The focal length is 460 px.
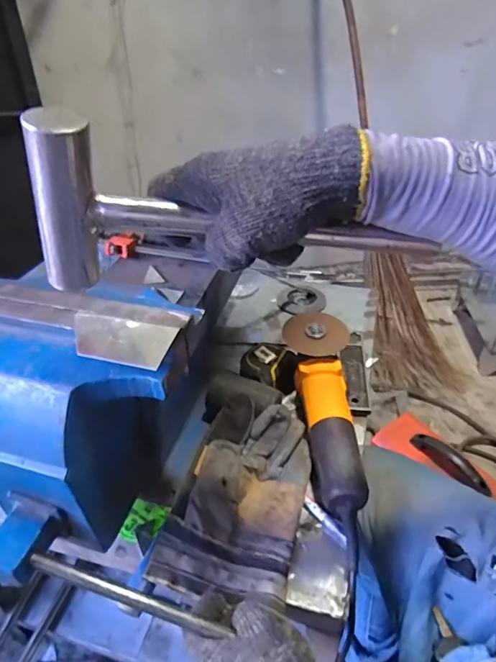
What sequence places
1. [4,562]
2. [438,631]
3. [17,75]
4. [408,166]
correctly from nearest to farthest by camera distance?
[408,166]
[4,562]
[438,631]
[17,75]

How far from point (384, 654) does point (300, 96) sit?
60.91 inches

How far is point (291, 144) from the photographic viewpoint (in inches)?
11.52

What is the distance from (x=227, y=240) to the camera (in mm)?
304

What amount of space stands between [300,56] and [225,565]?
4.999ft

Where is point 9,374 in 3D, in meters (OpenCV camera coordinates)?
(-0.205, 0.037, 0.397)

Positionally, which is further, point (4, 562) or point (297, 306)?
point (297, 306)

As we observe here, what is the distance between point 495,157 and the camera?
30.3 centimetres

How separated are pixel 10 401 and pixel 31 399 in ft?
0.075

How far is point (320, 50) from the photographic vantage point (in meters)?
1.492

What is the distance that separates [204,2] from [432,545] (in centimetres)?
153.4

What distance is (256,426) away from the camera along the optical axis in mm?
594

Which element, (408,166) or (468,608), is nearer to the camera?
(408,166)

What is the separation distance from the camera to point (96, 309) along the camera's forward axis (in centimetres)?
43.3

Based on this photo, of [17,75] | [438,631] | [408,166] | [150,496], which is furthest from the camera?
[17,75]

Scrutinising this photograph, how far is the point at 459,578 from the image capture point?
1.663ft

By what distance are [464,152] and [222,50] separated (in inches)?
54.97

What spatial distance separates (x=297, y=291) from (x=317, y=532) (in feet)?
1.541

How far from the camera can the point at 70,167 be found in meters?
0.286

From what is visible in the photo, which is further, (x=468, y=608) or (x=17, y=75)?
(x=17, y=75)

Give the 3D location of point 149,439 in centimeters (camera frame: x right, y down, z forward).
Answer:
(-12.5, 13.7, 58.2)

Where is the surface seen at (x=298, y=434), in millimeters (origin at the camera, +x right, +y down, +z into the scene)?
(65, 133, 590)

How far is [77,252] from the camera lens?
32.7 cm
